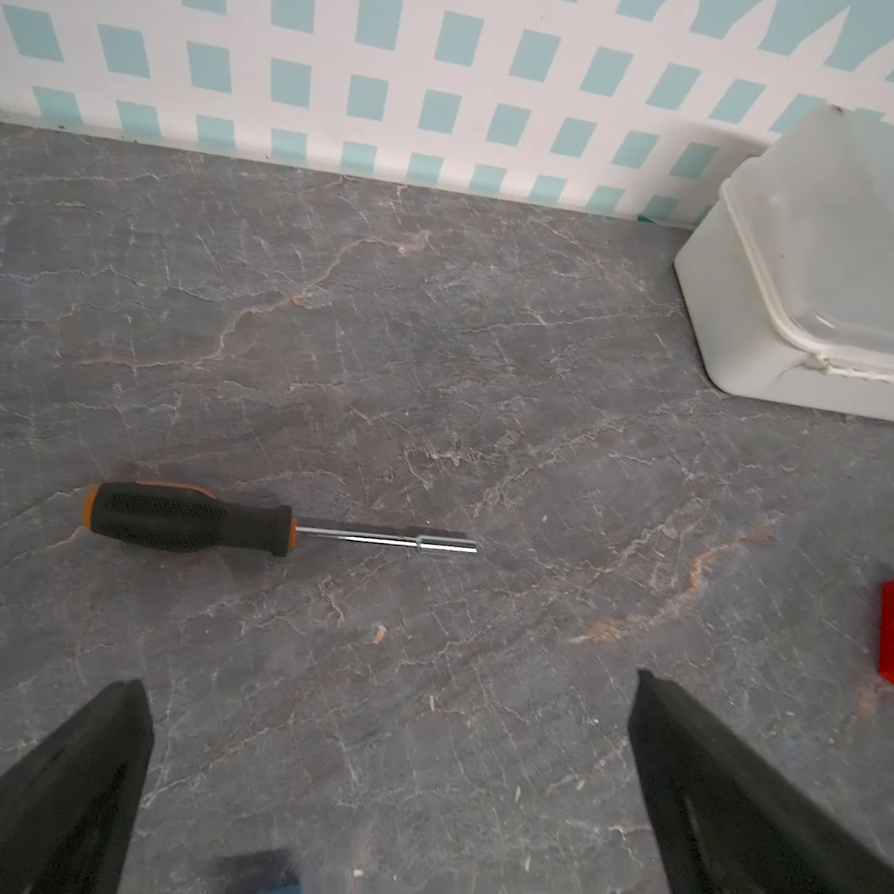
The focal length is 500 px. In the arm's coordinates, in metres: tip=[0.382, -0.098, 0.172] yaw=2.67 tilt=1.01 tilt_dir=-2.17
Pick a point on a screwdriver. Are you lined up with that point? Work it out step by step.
Screwdriver: at (201, 516)
Spot straight below the gripper: (315, 736)
Gap right in the picture: about -0.062 m
Gap up in the picture: about 0.084 m
Picture right, in the arm's axes = (cos(yaw), sin(yaw)) = (cos(2.67), sin(2.67)) = (-0.891, 0.454)
Picture up, in the arm's axes = (-sin(yaw), cos(yaw)) = (-0.454, -0.891)
Move = gap right * picture right + gap up * picture up = -0.062 * (-0.891, 0.454) + 0.084 * (-0.454, -0.891) = (0.017, -0.103) m
New position = tip + move = (0.382, -0.098) + (0.017, -0.103) = (0.399, -0.201) m
Length of the move = sqrt(0.017^2 + (-0.103)^2) = 0.104 m
Lined up (within 0.02 m)? 0.104 >= 0.02, so no
